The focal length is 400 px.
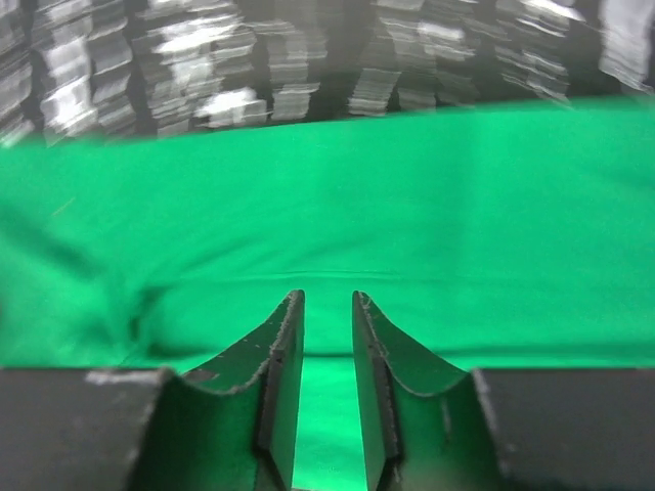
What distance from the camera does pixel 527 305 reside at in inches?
8.88

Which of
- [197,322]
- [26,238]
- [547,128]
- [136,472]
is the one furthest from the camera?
[26,238]

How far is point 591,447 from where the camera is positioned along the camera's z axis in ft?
0.10

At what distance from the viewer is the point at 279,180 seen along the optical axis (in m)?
0.25

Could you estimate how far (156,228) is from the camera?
277 mm

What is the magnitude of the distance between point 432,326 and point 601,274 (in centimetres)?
9.5

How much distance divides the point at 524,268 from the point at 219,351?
201 mm

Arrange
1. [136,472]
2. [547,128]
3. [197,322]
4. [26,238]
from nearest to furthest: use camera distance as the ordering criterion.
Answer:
[136,472] → [547,128] → [197,322] → [26,238]

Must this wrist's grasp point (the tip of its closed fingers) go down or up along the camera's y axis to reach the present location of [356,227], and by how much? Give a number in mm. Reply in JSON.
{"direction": "up", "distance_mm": 33}

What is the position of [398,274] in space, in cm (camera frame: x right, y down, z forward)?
(4.0, 1.5, 24.1)

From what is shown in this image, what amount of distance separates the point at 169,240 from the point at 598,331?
0.884 ft

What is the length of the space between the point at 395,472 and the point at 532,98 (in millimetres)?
214

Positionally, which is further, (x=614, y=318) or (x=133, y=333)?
(x=133, y=333)

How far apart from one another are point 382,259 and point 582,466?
21.3 cm

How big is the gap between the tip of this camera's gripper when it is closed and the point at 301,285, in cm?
10.8

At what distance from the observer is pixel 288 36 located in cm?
24.5

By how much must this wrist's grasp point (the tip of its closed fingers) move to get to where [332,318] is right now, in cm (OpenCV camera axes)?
(0.2, 2.4, 10.3)

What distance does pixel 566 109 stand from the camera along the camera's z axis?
212 mm

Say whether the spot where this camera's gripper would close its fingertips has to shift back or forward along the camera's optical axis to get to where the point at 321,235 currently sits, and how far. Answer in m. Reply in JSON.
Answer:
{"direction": "forward", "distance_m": 0.100}

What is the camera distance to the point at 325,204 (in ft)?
0.81

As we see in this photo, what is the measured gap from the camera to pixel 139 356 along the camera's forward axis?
286mm

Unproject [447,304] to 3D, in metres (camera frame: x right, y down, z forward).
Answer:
(0.068, 0.032, 0.236)

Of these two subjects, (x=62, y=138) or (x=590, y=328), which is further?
(x=62, y=138)

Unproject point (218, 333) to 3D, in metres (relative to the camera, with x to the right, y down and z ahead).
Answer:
(-0.077, 0.057, 0.273)

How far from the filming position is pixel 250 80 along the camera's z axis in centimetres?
25.3

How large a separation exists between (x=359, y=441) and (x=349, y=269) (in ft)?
0.37
